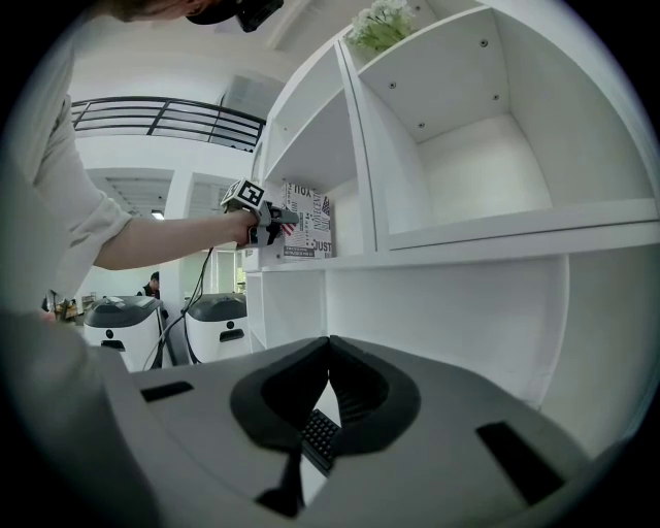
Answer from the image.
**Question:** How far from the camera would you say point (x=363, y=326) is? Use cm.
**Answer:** About 46.2 cm.

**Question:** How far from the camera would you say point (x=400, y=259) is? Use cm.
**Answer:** About 13.3 cm.

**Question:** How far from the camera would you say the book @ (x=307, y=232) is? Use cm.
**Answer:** About 47.0 cm.

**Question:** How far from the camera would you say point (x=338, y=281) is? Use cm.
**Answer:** About 55.5 cm.

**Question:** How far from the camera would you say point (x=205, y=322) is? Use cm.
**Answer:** About 76.5 cm.

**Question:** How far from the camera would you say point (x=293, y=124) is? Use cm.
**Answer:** About 52.3 cm.

